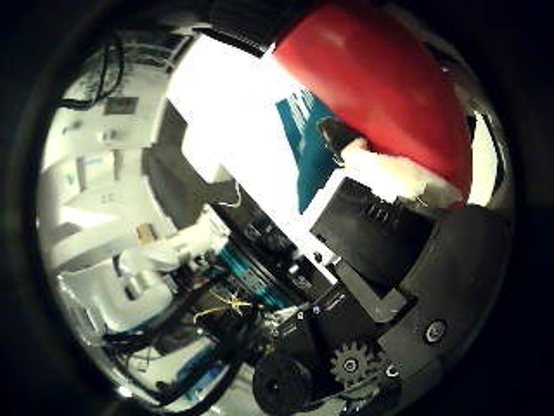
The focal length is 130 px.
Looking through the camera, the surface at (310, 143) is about 21.8 centimeters away.
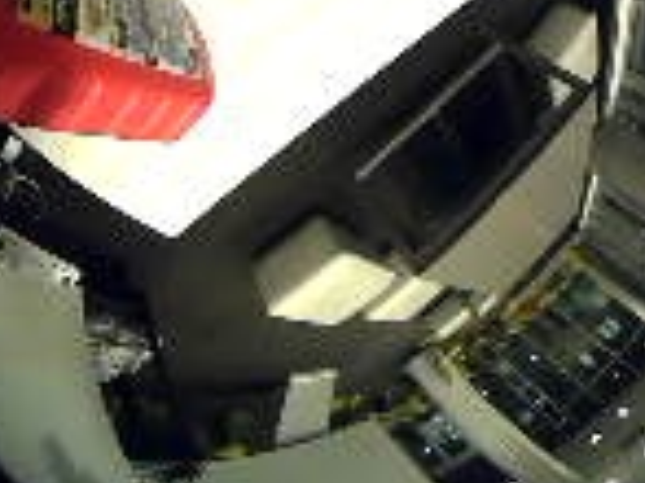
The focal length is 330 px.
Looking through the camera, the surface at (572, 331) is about 530.1 centimeters away.
